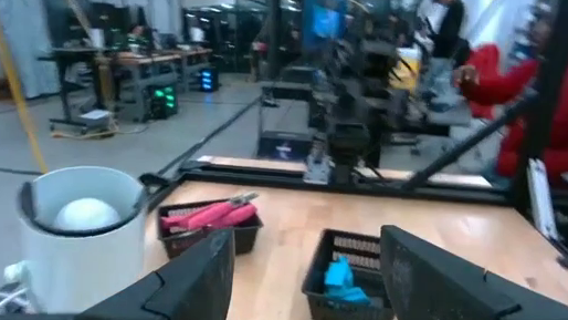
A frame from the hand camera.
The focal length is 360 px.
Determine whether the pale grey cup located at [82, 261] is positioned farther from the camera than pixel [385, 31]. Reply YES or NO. NO.
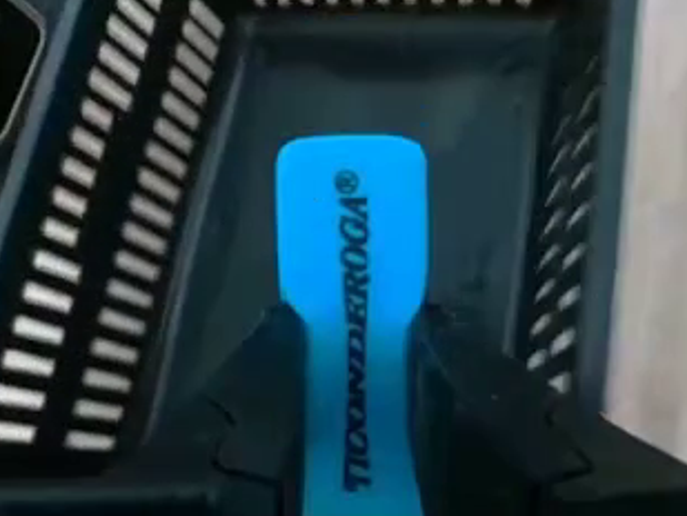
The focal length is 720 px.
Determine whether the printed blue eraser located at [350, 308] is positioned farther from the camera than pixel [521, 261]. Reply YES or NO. NO.
